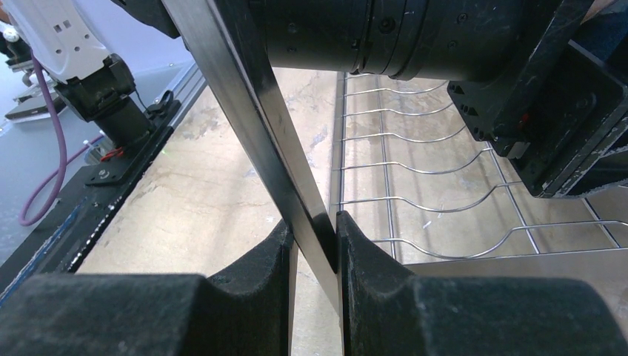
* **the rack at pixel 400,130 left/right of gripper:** right
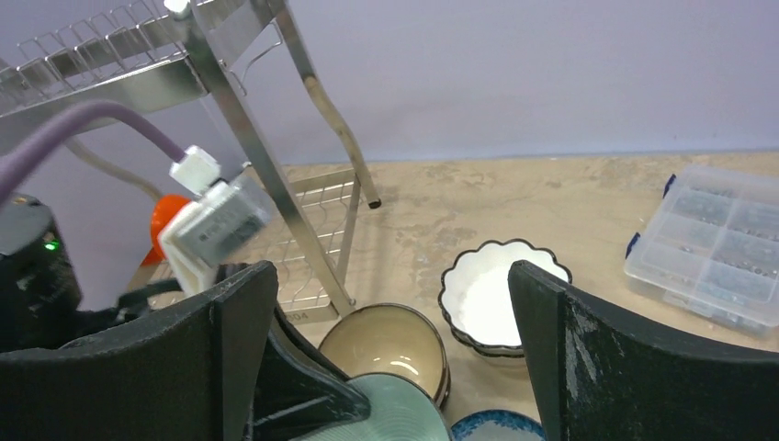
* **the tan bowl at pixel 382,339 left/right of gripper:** left
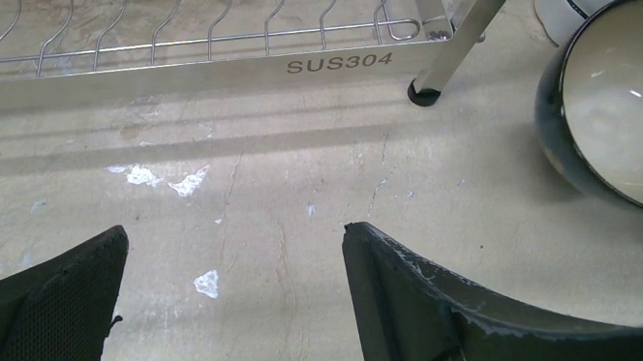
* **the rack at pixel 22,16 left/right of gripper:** left
